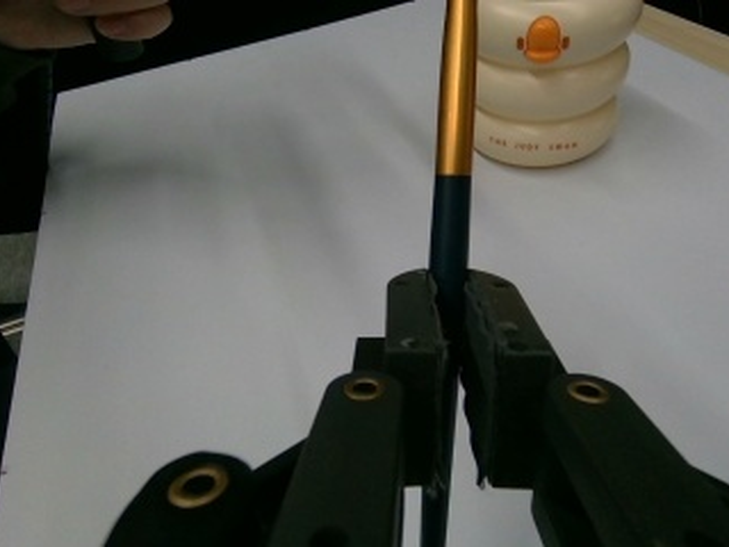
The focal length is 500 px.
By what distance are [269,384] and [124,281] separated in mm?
126

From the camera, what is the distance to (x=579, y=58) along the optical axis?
0.256 metres

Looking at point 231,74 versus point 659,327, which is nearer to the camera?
point 659,327

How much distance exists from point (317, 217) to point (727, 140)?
0.268 metres

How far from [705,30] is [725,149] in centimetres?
23.9

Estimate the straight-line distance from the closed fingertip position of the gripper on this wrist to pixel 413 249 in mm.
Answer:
169

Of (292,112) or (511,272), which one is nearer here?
(511,272)

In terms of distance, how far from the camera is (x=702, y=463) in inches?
6.93

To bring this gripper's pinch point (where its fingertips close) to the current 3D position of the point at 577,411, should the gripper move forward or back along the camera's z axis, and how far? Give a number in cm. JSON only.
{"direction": "back", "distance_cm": 4.9}

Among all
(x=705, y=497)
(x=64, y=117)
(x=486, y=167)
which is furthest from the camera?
(x=64, y=117)

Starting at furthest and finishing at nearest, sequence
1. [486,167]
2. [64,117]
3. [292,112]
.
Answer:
[64,117], [292,112], [486,167]

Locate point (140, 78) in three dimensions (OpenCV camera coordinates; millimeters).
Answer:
(-219, -191, 499)

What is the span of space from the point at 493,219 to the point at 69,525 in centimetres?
24.7

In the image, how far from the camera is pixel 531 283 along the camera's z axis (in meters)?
0.248

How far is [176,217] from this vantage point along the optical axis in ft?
1.096

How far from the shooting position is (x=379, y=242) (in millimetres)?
287

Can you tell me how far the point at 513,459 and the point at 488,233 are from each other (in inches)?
8.48

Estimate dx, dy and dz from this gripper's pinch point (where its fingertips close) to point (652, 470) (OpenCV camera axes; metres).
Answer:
(0.015, 0.015, -0.060)

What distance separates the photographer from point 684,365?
0.668 ft

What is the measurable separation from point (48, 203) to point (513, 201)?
12.72 inches

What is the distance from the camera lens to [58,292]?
0.982 ft

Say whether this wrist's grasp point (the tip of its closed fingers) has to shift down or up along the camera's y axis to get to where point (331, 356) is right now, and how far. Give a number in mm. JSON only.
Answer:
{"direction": "down", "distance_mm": 33}

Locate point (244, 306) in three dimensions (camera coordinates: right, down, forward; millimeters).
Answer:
(-63, 18, 269)

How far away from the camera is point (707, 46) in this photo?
0.425 m

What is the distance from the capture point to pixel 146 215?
1.118ft

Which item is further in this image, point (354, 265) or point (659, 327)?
point (354, 265)

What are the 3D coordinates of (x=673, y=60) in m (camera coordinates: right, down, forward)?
(0.248, -0.172, 0.380)
